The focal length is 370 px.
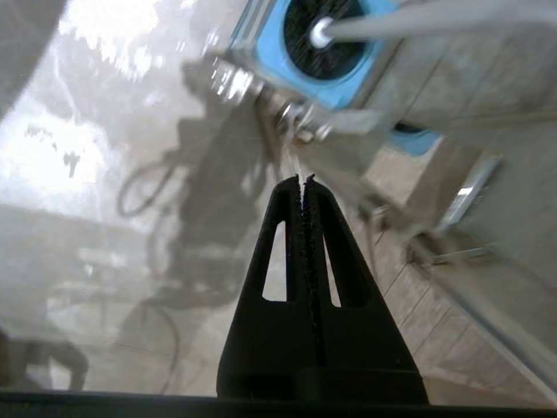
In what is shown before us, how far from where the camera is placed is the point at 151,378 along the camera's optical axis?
1.954 feet

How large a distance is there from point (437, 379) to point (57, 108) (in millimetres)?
849

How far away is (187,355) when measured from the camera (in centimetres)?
60.2

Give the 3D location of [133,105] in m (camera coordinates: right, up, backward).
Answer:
(-0.182, 0.128, -0.458)

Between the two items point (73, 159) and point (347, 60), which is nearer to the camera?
point (347, 60)

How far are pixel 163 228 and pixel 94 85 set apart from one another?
0.21 meters

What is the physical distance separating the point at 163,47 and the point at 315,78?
217 mm

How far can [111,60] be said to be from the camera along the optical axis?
42.8 cm

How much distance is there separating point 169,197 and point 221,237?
99 mm

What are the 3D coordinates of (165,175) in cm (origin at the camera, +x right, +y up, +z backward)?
(-15.8, 4.7, -51.1)

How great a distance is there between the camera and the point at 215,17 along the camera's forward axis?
442mm

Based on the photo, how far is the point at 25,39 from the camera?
39.4 centimetres

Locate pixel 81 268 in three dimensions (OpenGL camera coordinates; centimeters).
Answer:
(-27.3, -8.2, -50.4)

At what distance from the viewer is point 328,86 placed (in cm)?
33.7

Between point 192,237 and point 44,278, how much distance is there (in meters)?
0.20

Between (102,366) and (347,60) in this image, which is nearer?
(347,60)

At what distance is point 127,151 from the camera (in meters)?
0.48

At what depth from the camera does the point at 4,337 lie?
0.50 meters

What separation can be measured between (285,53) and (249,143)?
0.23 m

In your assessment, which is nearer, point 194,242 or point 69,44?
point 69,44

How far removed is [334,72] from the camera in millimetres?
332
